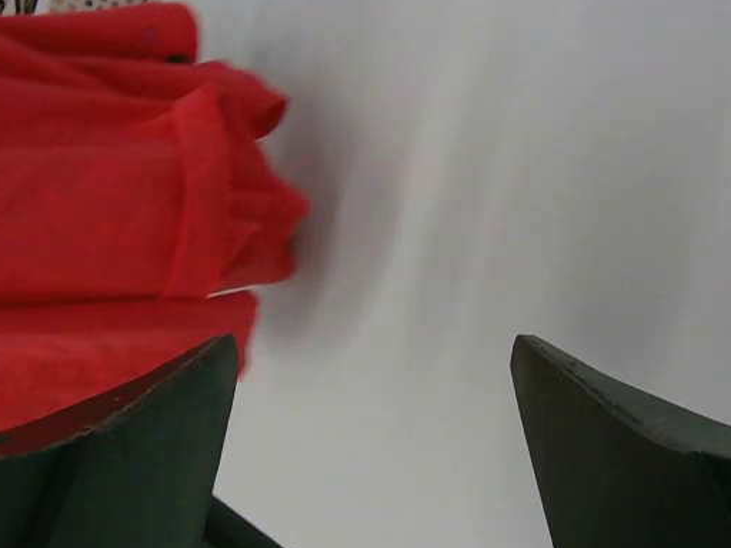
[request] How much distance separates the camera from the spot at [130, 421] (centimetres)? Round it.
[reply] 9 cm
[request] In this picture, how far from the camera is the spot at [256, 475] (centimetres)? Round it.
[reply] 45 cm
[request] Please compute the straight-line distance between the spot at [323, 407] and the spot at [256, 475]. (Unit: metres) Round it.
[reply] 0.10 m
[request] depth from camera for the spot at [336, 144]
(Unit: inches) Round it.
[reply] 16 in
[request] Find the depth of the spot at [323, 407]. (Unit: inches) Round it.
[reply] 16 in
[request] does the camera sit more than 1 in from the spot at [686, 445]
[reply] Yes
